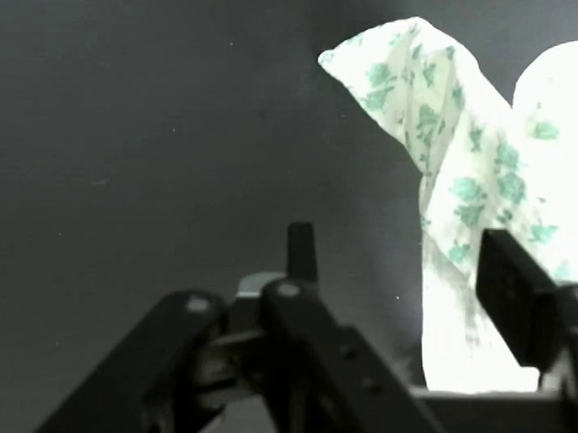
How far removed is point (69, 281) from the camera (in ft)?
1.461

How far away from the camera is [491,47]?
0.377 m

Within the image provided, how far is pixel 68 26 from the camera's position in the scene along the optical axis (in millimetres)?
333

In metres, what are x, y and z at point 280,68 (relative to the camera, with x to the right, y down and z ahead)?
(-0.006, -0.093, 0.367)

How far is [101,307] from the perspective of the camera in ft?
1.526

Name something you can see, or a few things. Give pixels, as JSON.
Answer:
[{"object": "cloth", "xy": [477, 169]}]

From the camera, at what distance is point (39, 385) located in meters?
0.508

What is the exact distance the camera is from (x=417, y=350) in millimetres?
547

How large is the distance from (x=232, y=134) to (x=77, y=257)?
15.0 centimetres

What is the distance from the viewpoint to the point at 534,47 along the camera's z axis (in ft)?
1.253

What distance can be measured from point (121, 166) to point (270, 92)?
11.1 centimetres

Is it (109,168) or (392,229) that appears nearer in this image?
(109,168)

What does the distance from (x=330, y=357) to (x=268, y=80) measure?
0.296m

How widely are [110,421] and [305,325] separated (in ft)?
0.124

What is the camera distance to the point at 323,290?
1.598 feet

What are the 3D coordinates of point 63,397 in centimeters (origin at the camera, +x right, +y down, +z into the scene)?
(-19.6, 15.8, 52.2)

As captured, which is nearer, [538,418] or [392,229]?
[538,418]

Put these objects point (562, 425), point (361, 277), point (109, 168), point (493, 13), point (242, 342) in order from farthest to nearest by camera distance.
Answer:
point (361, 277)
point (109, 168)
point (493, 13)
point (242, 342)
point (562, 425)
